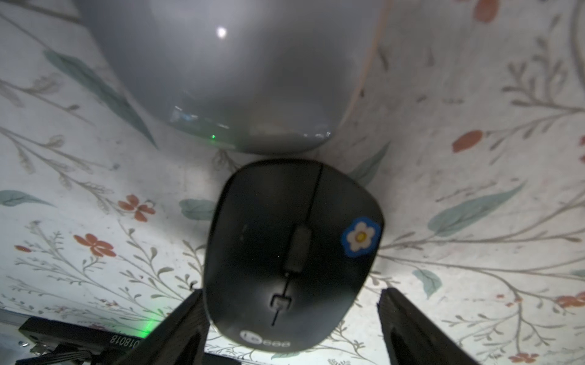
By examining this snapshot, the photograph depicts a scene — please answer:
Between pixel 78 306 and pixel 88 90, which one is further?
pixel 78 306

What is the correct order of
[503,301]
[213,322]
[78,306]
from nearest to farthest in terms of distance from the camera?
[213,322], [503,301], [78,306]

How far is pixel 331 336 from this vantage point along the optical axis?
0.14 metres

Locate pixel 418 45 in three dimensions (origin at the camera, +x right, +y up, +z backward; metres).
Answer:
(0.030, 0.031, -0.050)

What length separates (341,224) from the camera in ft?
0.22

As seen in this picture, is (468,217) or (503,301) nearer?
(468,217)

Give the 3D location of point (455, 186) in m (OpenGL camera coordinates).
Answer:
(0.056, -0.001, -0.071)

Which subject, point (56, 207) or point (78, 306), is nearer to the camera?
point (56, 207)

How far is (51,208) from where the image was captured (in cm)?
9.7

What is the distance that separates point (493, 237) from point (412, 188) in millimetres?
44

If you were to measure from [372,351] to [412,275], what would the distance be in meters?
0.09

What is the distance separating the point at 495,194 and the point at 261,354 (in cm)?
19.6

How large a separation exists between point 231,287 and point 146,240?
0.201ft

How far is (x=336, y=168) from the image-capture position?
0.232ft

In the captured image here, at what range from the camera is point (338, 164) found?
0.229 ft

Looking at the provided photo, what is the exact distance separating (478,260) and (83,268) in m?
0.21

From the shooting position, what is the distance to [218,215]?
0.224 feet

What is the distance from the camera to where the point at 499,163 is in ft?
0.21

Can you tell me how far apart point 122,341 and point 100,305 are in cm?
5.5

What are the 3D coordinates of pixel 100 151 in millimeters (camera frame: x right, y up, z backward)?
(-71, 11, -76)

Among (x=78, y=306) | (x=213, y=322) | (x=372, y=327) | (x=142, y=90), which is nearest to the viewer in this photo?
(x=142, y=90)

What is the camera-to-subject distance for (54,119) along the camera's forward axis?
7.0cm

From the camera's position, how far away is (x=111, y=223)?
99 mm
